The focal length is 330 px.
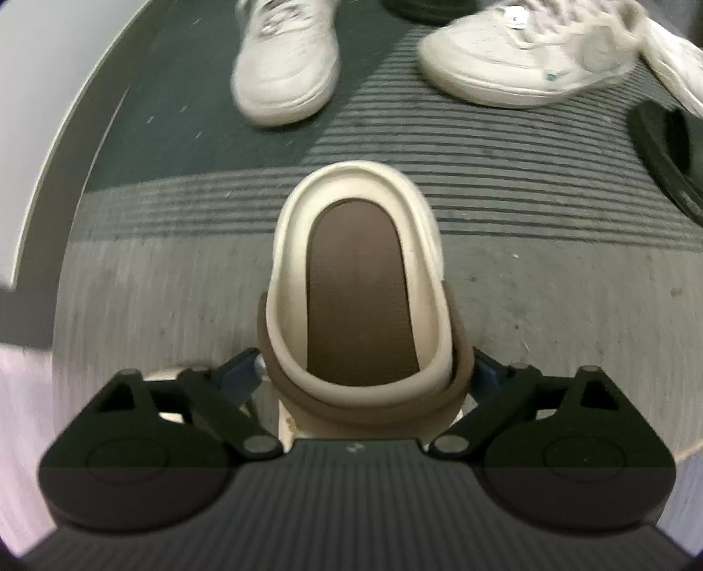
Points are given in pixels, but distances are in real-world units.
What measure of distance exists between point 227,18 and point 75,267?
15.92 inches

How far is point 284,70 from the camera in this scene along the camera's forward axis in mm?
241

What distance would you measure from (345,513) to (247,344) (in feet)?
0.661

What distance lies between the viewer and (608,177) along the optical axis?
212 mm

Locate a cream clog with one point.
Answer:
(356, 281)

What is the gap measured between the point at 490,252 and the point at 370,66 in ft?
0.695

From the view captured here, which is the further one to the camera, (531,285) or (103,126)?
(103,126)

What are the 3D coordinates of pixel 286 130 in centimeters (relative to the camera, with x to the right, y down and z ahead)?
(-6.2, -12.8, 26.6)

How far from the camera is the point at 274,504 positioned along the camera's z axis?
41 millimetres

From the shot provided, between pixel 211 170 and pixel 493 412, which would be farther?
pixel 211 170

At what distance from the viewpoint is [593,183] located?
21.4cm

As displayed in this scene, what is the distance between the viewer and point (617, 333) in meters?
0.185

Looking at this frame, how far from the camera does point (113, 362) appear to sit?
242 millimetres

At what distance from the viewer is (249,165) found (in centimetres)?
26.2

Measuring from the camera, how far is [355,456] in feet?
0.179

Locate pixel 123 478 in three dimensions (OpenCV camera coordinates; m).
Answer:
(-0.041, 0.036, 0.038)

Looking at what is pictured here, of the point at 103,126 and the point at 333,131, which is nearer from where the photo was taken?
the point at 333,131

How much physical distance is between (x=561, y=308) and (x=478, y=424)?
0.585ft
